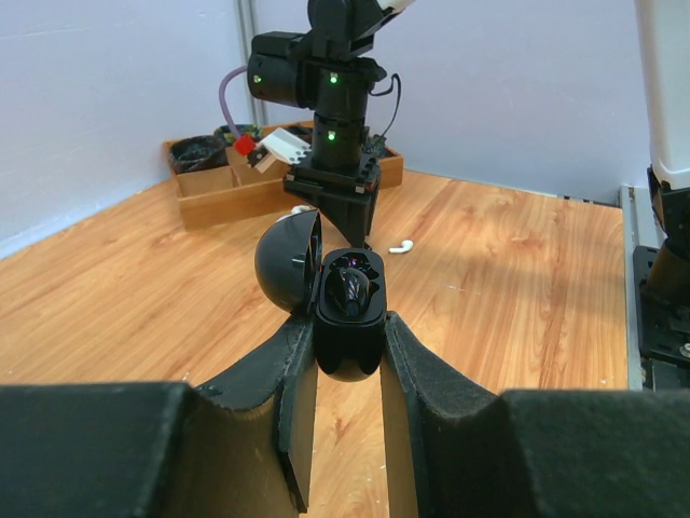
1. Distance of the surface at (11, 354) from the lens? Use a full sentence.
The surface at (11, 354) appears at a camera distance of 39.8 cm.
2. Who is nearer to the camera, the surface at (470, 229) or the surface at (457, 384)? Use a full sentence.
Of the surface at (470, 229) and the surface at (457, 384), the one in front from the camera's view is the surface at (457, 384).
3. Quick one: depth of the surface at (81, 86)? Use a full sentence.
The photo places the surface at (81, 86) at a depth of 59.8 cm.
